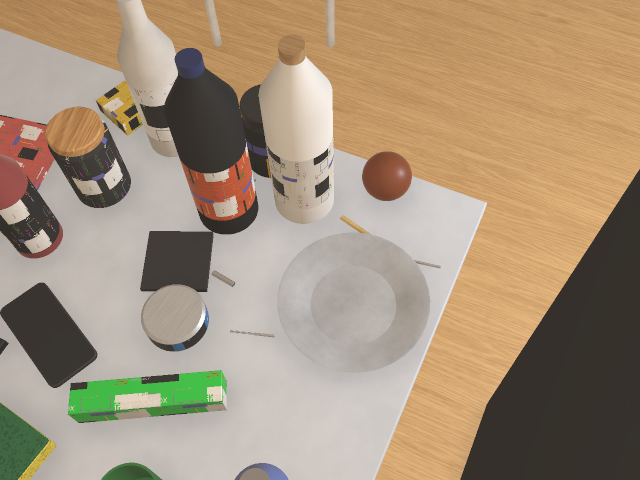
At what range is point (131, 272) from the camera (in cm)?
98.2

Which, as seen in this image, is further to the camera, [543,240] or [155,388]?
[543,240]

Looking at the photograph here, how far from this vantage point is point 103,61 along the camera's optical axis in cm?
232.8

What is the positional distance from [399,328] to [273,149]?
0.936 ft

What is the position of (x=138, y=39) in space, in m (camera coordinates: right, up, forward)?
(-0.230, 0.254, 0.887)

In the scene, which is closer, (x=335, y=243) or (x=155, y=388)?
(x=155, y=388)

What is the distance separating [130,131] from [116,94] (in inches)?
2.56

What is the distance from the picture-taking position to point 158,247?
3.255 feet

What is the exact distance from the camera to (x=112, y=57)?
2335 mm

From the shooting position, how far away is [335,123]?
7.140ft

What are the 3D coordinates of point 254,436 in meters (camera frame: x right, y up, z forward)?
(-0.081, -0.243, 0.867)

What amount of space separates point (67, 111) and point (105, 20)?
5.379 ft

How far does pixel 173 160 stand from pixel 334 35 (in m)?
1.370

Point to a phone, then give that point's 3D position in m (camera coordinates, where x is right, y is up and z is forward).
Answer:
(48, 335), at (-0.361, -0.127, 0.930)

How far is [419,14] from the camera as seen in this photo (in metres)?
2.395

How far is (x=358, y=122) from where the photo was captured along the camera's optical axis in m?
2.176

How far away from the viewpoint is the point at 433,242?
3.257 feet
